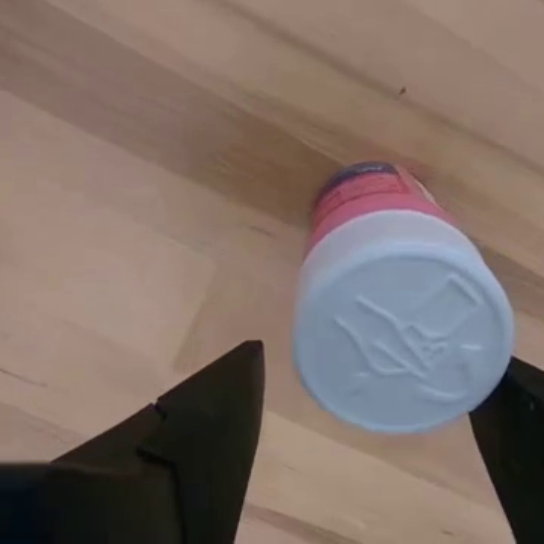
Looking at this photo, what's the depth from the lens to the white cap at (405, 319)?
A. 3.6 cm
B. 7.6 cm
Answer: B.
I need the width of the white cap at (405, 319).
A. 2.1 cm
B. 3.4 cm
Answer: B.
